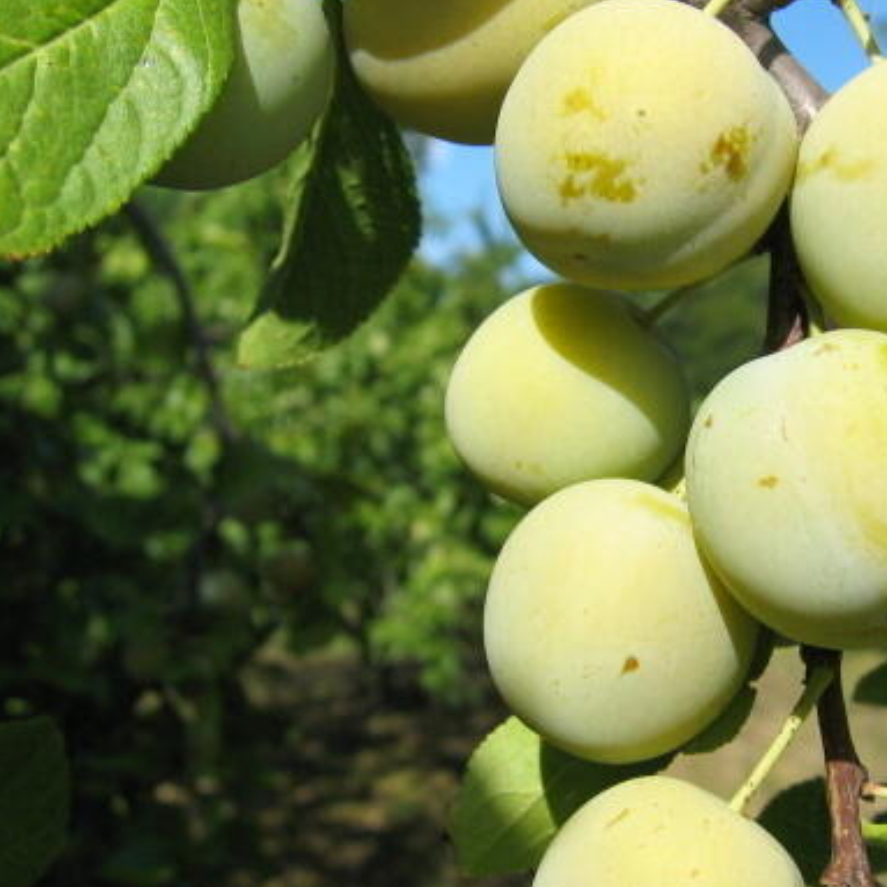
Point (x=693, y=610) and the green leaf near (x=336, y=235): which of them is farther from the lens? Reply in plain English.

The green leaf near (x=336, y=235) is further.

Check whether the distance from the camera to point (x=781, y=179) exceeds 10cm.

yes

Estimate the camera's range to the yellow-green plum near (x=839, y=487). Round it. Reply in plain English.

The yellow-green plum near (x=839, y=487) sits about 22cm away.

What is the depth value of point (x=276, y=31)? Round it. Reply in plain English.

Somewhere near 25cm.

